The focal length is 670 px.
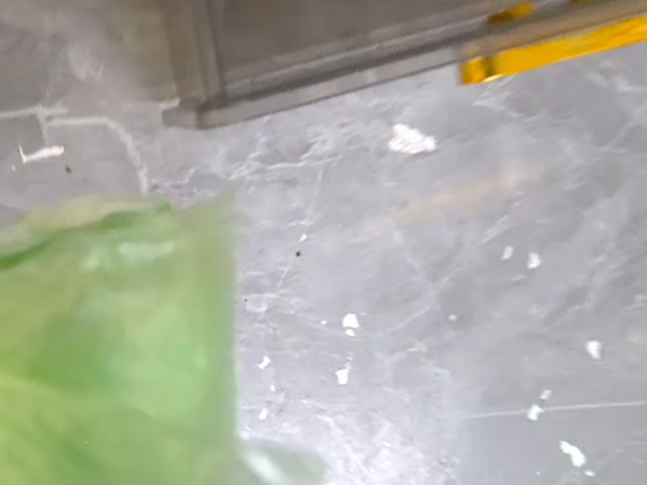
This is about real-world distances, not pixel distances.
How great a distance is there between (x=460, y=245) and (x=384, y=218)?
28mm

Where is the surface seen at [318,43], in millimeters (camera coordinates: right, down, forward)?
(-4, -59, 222)

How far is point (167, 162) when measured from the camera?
0.682ft

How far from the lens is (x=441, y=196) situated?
24.3 cm

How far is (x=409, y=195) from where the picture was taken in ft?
0.784

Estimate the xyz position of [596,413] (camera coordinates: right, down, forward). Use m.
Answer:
(0.087, 0.056, 0.273)

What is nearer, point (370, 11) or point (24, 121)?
point (24, 121)

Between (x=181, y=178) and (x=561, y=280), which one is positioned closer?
(x=181, y=178)

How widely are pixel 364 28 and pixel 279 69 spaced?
2.9 cm

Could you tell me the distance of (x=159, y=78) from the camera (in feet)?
0.671

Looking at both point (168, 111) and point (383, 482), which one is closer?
point (168, 111)

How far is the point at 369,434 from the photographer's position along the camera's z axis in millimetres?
244

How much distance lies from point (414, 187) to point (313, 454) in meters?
0.090

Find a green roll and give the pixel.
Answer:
(67,482)

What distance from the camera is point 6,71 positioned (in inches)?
7.34

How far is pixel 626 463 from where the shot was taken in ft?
0.917

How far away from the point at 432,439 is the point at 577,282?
0.069 meters

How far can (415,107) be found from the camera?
0.236 m
